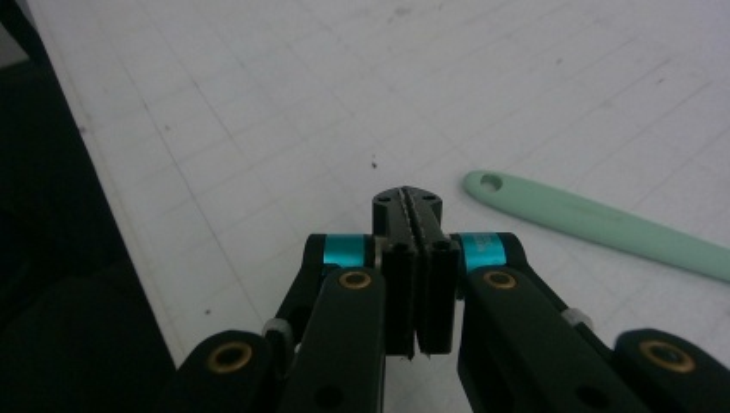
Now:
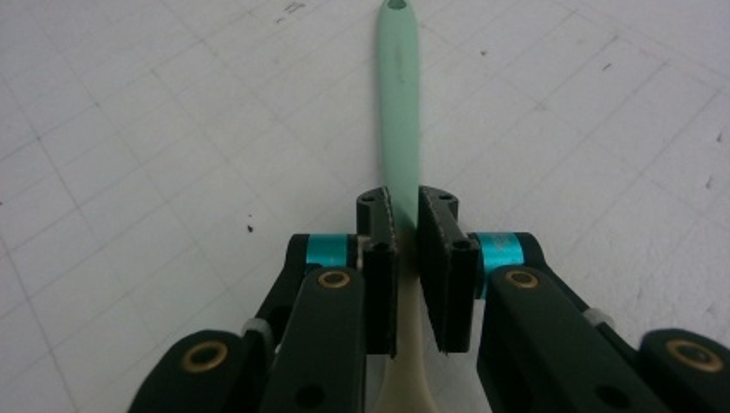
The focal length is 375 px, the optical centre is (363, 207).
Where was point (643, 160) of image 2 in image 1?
[691, 150]
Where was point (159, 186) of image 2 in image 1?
[296, 128]
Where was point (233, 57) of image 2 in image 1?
[353, 42]
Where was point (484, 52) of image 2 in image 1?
[559, 61]
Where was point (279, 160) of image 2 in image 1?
[395, 120]
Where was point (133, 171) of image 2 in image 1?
[274, 115]
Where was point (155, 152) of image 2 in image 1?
[292, 103]
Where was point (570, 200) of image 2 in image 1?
[632, 172]
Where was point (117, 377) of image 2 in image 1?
[268, 258]
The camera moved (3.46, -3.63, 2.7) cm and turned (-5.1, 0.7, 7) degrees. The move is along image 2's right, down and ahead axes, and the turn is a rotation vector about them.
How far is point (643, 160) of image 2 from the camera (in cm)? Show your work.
Same point in image 1: (691, 150)
Lens distortion: small
With the camera's turn undone = (691, 150) rotated by (5.1, -0.7, -7) degrees = (679, 76)
Shift in y = 76 − 160 = -84 px
Pixels from centre = 76 − 207 = -131 px
Depth = (focal length × move down − pixels from centre × move ahead) ÷ shift = (375 × (-3.63) − (-131) × 2.7) ÷ (-84) = (-1361.25 − (-353.7)) ÷ (-84) = -1007.55 ÷ (-84) = 12.0 cm
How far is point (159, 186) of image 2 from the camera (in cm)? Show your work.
Same point in image 1: (296, 128)
Lens distortion: small
With the camera's turn undone = (296, 128) rotated by (5.1, -0.7, -7) degrees = (278, 102)
Shift in x = 278 − 159 = 119 px
Pixels from centre = 278 − 363 = -85 px
Depth = (focal length × move right − pixels from centre × move ahead) ÷ shift = (375 × 3.46 − (-85) × 2.7) ÷ 119 = (1297.5 − (-229.5)) ÷ 119 = 1527 ÷ 119 = 12.8 cm
